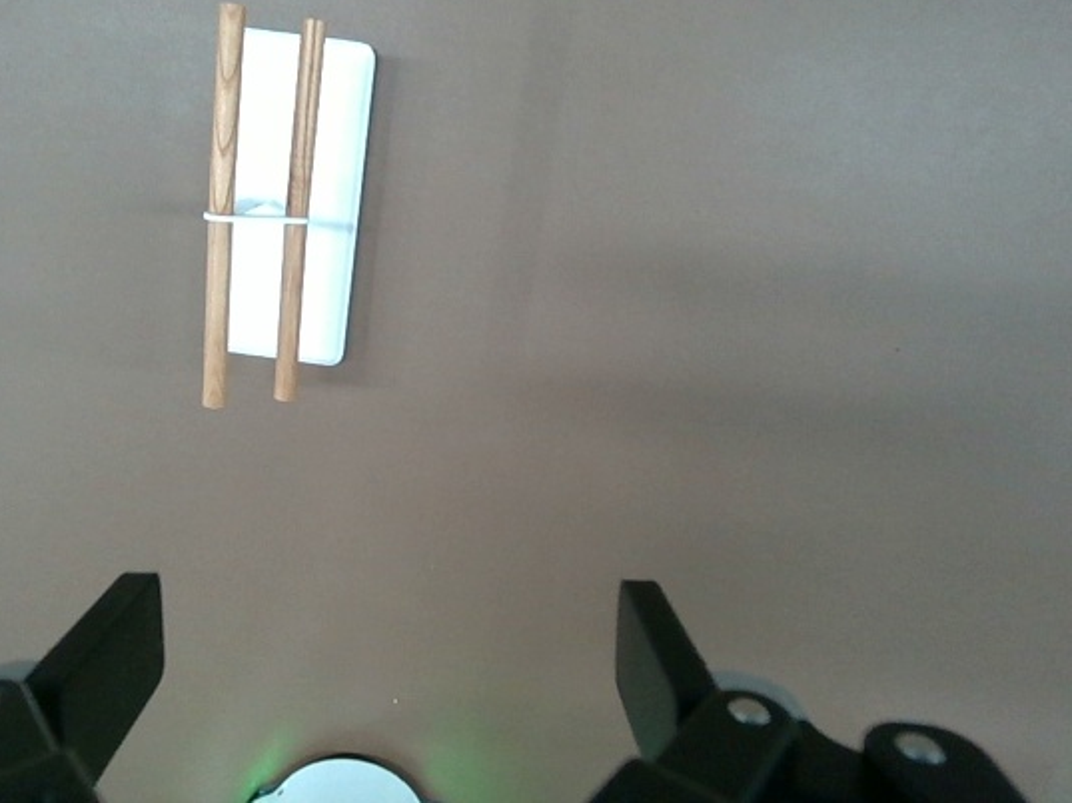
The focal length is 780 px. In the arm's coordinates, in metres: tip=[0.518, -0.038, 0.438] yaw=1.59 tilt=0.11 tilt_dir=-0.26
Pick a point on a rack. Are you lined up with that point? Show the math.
Rack: pixel (332, 204)
Where the gripper would land: (443, 302)
Error right in the picture ≈ -0.080 m
Error up in the picture ≈ 0.076 m
Picture right, in the arm's axes = (cos(yaw), sin(yaw)) = (cos(1.59), sin(1.59)) = (-0.019, 1.000)
Picture up, in the arm's axes = (-sin(yaw), cos(yaw)) = (-1.000, -0.019)
Move = error right × picture right + error up × picture up = -0.080 × (-0.019, 1.000) + 0.076 × (-1.000, -0.019) = (-0.074, -0.081) m
New position = tip + move = (0.518, -0.038) + (-0.074, -0.081) = (0.444, -0.119) m
Distance to move = √((-0.074)² + (-0.081)²) = 0.110 m
Lined up (within 0.02 m)? 0.110 ≥ 0.02, so no
